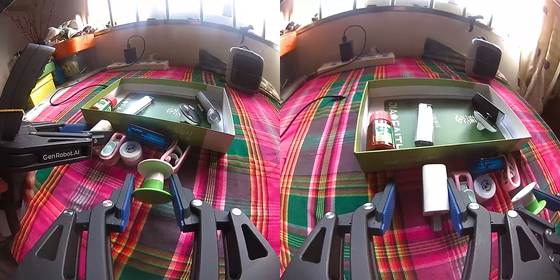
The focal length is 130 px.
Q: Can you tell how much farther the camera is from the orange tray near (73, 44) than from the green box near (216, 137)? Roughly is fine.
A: ~27 cm.
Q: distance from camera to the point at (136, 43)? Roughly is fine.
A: ~49 cm.
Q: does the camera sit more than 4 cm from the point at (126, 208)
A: Yes.
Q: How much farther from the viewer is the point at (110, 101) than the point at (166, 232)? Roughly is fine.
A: ~13 cm.
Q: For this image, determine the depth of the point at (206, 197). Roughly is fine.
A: ~12 cm.
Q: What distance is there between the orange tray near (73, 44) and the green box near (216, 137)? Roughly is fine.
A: ~64 cm.
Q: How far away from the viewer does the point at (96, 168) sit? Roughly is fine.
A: ~17 cm.
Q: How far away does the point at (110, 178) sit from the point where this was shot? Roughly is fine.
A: ~15 cm.
